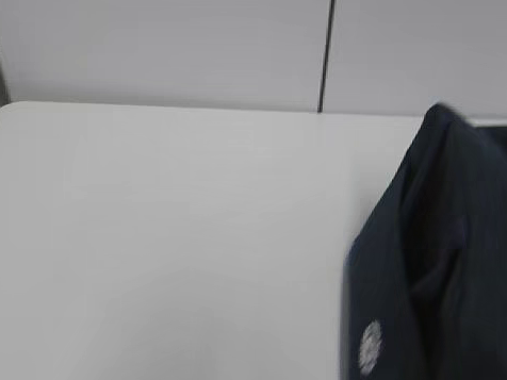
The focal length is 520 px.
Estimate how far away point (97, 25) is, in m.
0.611
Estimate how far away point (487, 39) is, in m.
0.668
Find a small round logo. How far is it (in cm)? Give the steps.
Location: (372, 339)
Edges: (363, 375), (377, 320)
Span in pixels = sqrt((377 - 363)^2 + (375 - 320)^2) = 57 px
Physical span: about 4.3 cm
Distance from the camera = focal length * physical span / span in pixels = 520 * 4.3 / 57 = 39.2 cm
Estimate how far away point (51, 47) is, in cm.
62.7
